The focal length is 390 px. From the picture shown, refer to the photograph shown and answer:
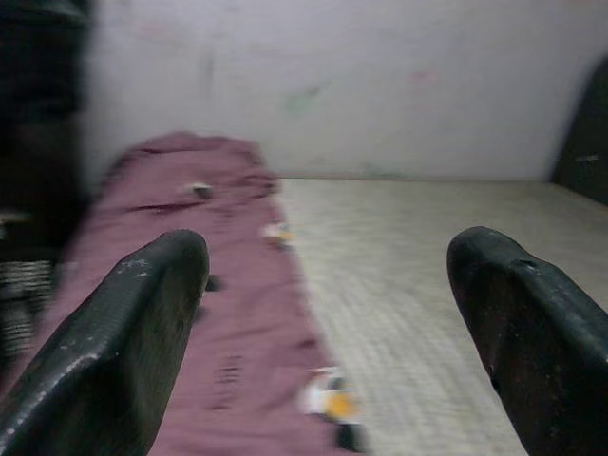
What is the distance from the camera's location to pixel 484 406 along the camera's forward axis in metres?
0.559

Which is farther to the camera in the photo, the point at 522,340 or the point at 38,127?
the point at 38,127

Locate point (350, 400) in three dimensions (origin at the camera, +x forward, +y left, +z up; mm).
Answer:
(549, -61, -244)

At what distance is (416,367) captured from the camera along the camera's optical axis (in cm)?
61.5

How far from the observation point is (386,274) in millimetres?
850

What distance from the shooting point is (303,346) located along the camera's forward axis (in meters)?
0.607

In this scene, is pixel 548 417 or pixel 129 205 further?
pixel 129 205

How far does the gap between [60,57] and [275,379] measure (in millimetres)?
856

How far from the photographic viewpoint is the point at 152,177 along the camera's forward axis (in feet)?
3.356

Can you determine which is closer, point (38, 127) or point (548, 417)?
point (548, 417)

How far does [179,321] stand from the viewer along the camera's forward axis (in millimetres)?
84

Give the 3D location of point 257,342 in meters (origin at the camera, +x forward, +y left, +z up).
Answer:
(0.604, 0.078, -0.177)

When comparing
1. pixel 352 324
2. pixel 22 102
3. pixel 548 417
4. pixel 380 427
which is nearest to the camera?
pixel 548 417

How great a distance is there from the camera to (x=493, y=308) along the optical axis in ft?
0.263

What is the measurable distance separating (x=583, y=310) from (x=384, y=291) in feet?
2.447

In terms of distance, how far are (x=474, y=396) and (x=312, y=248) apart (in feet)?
1.535

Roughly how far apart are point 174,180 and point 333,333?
623mm

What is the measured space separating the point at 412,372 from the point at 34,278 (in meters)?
0.884

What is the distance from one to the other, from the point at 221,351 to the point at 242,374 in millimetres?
58

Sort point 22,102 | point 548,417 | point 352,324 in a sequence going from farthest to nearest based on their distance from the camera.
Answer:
point 22,102, point 352,324, point 548,417

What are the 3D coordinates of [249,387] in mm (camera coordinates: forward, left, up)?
(528, 80, -217)

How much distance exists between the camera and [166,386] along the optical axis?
79 mm

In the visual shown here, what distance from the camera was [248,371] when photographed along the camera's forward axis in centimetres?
55.2
